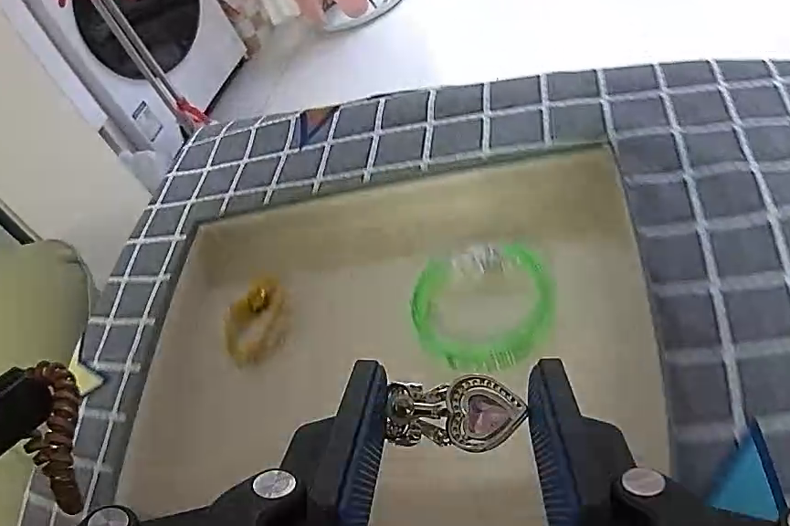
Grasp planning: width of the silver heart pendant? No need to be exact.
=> About 2 cm, judging by the image.
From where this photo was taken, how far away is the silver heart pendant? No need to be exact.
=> The camera is 13 cm from the silver heart pendant.
